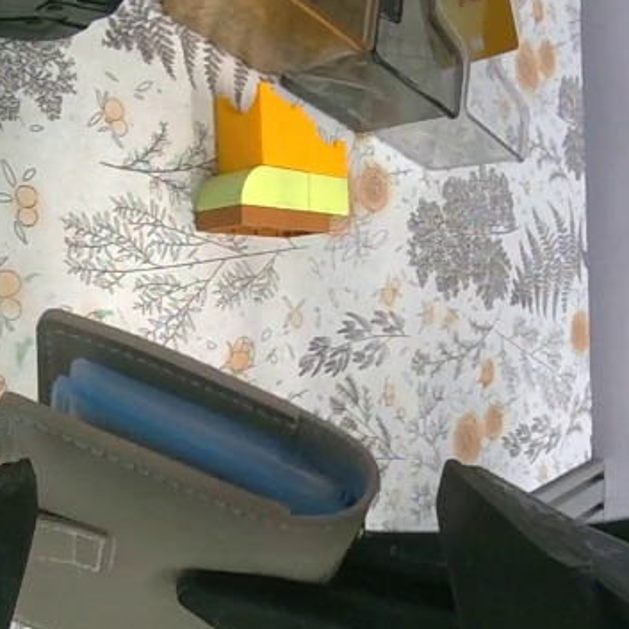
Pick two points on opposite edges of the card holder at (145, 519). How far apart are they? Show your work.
Real span ~ 7.5 cm
Edges: (1, 446), (320, 580)
Span in the image = sqrt((320 - 1)**2 + (580 - 446)**2) = 346 px
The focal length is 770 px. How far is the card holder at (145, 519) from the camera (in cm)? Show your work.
Depth = focal length * real span / span in the image = 770 * 7.5 / 346 = 16.7 cm
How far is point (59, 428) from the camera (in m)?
0.153
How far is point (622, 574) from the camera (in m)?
0.088
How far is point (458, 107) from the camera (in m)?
0.413
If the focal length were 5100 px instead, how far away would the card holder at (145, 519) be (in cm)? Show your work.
Depth = focal length * real span / span in the image = 5100 * 7.5 / 346 = 110.5 cm
